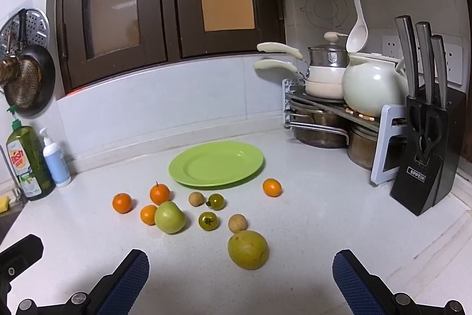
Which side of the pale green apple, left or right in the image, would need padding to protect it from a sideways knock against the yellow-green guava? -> right
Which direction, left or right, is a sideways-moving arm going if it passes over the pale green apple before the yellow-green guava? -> right
